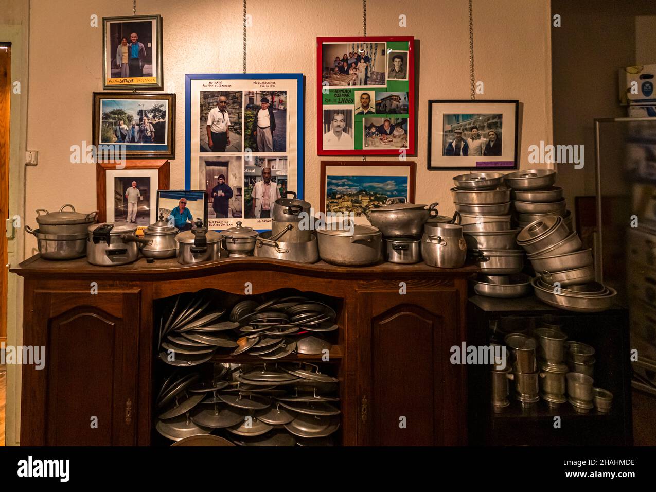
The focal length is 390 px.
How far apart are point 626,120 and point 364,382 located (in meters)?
2.67

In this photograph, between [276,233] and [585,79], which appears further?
[585,79]

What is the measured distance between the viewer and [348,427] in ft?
5.71

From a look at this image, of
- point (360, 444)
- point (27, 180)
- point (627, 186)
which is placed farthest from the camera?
point (627, 186)

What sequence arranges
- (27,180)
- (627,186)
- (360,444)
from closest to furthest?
(360,444) < (27,180) < (627,186)

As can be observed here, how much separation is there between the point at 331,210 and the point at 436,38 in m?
1.14

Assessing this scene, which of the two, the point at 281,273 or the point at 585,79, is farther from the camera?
the point at 585,79

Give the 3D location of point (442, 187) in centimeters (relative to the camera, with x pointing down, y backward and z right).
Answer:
(-34, -227, 66)

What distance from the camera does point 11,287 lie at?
2.30 metres

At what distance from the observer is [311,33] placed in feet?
7.32

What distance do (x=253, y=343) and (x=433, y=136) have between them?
4.93 ft

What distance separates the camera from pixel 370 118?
2.24 metres

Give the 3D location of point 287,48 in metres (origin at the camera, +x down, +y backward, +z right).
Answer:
(-1.12, -2.23, -0.23)

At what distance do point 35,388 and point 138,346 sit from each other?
0.46 m

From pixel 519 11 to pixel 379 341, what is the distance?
2.02 metres

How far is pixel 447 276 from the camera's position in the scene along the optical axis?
1.74 m

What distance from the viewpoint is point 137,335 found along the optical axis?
1705mm

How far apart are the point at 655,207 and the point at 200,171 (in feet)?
10.0

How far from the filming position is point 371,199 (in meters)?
2.26

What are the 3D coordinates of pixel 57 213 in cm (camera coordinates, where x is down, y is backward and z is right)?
(-15, -187, -129)

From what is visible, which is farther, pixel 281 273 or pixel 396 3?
pixel 396 3

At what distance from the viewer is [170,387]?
1838 millimetres

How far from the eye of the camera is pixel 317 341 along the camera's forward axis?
1841 millimetres
